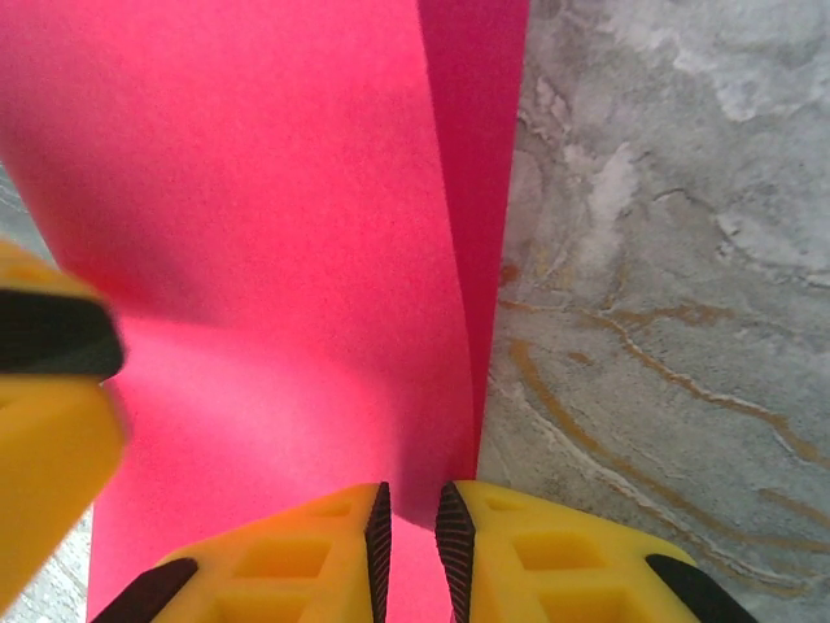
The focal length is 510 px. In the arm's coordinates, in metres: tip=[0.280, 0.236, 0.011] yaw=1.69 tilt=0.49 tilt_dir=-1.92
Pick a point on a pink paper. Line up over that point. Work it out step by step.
Pink paper: pixel (272, 175)
Going straight down, the gripper lands at: (422, 503)
Gap right in the picture: about -0.022 m
Gap up in the picture: about 0.059 m
Picture right, in the arm's axes = (cos(yaw), sin(yaw)) = (cos(1.69), sin(1.69)) = (-0.119, 0.993)
Picture up, in the arm's axes = (-sin(yaw), cos(yaw)) = (-0.993, -0.119)
Move = gap right * picture right + gap up * picture up = -0.022 * (-0.119, 0.993) + 0.059 * (-0.993, -0.119) = (-0.056, -0.029) m
Target = tip + move = (0.280, 0.236) + (-0.056, -0.029) = (0.224, 0.207) m
Distance to move = sqrt((-0.056)^2 + (-0.029)^2) = 0.063 m
Lined up already (within 0.02 m)? 0.063 >= 0.02, so no
